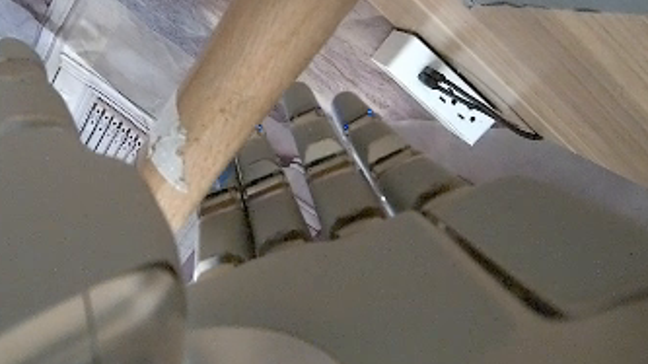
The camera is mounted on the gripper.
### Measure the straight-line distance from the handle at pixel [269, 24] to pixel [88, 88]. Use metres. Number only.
0.478

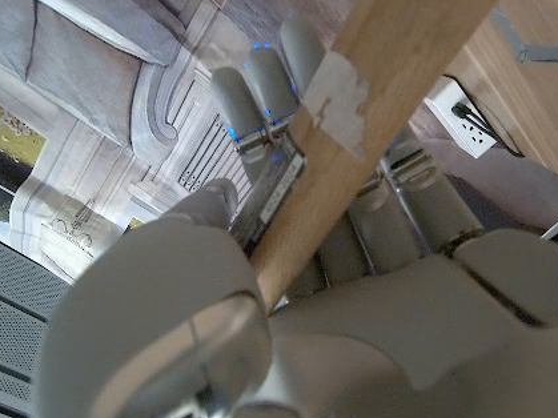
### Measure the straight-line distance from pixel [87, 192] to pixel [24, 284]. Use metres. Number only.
1.014

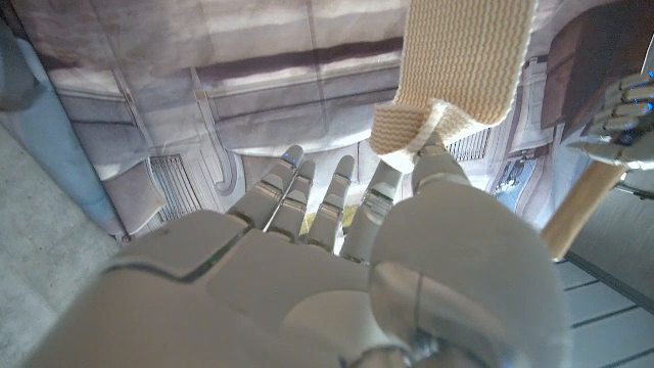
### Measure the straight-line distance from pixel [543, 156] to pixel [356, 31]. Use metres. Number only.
0.787

